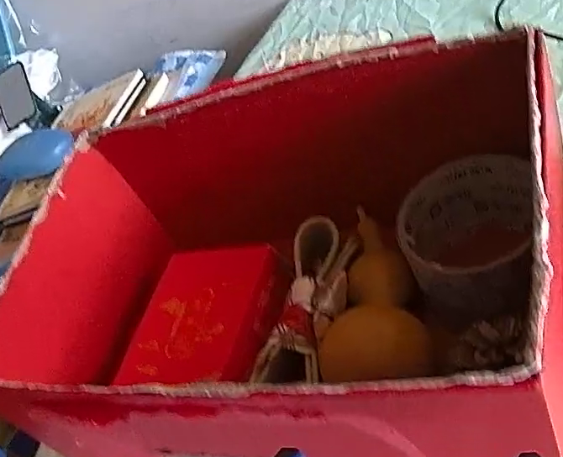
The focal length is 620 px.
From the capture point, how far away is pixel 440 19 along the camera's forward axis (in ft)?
1.67

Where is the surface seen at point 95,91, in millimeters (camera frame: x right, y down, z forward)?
(-218, -159, 689)

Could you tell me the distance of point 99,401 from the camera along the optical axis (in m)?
0.22

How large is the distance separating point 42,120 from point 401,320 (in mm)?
660

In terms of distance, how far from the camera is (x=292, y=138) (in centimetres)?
32.6

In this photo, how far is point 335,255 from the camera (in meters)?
0.31

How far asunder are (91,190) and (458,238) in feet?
0.68

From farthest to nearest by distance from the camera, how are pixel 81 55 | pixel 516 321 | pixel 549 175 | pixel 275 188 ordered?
pixel 81 55
pixel 275 188
pixel 516 321
pixel 549 175

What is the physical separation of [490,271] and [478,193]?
0.07 m

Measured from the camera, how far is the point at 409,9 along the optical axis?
540 millimetres

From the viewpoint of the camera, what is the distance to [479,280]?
25.0 centimetres

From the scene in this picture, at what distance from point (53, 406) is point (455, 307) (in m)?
0.18

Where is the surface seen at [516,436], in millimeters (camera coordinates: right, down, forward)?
(67, 60, 164)

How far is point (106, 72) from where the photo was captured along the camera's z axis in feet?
2.69

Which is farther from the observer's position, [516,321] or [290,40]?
[290,40]

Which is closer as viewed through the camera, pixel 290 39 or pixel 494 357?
pixel 494 357

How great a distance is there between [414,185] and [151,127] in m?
0.15

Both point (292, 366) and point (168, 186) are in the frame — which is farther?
point (168, 186)

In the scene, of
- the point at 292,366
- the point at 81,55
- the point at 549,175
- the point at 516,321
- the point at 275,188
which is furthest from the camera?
the point at 81,55

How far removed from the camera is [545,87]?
0.725ft

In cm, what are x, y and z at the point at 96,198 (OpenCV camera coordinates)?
(-10.9, -1.9, 35.4)

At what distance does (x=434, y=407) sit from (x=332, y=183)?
7.71 inches

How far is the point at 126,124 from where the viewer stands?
34.7cm
